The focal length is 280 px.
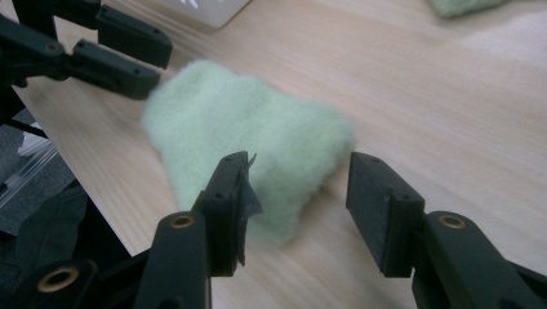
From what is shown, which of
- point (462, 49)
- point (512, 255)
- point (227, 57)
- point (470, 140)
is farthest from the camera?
point (227, 57)

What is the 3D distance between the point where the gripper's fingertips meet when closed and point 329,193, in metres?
0.03

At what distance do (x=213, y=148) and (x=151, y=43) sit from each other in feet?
0.33

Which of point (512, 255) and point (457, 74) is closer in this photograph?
point (512, 255)

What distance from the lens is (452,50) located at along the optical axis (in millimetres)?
143

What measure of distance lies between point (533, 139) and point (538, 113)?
0.01 m

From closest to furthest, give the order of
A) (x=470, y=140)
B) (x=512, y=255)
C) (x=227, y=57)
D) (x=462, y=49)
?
(x=512, y=255), (x=470, y=140), (x=462, y=49), (x=227, y=57)

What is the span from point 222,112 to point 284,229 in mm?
58

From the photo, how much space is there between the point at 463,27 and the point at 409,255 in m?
0.14

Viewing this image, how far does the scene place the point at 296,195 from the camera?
95 mm

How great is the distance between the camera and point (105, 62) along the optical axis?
15.2cm

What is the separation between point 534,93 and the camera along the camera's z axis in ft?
0.40

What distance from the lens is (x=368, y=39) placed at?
162 millimetres

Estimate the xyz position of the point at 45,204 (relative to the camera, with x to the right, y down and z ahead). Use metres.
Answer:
(-0.227, 0.050, 0.279)

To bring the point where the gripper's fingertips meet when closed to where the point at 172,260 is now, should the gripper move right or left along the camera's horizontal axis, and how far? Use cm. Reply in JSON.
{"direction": "left", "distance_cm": 2.8}

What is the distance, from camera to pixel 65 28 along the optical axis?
27.0 centimetres

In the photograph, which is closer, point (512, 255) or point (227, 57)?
point (512, 255)

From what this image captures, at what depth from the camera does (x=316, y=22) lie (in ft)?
0.59

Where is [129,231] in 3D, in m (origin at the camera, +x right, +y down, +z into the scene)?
(-0.076, 0.041, 0.148)

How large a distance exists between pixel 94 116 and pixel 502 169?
0.781 feet

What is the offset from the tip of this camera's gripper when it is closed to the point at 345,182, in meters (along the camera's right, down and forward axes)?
(0.023, 0.006, 0.011)

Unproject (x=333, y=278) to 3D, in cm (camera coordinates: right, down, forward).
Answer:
(2.4, 4.9, 11.1)

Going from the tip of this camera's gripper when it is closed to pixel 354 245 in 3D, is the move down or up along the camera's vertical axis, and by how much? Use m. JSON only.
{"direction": "down", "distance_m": 0.031}

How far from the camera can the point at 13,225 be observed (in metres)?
1.05

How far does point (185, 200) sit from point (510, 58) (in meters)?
0.17

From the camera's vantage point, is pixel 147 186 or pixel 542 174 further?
pixel 147 186

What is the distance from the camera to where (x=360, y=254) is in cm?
11.2
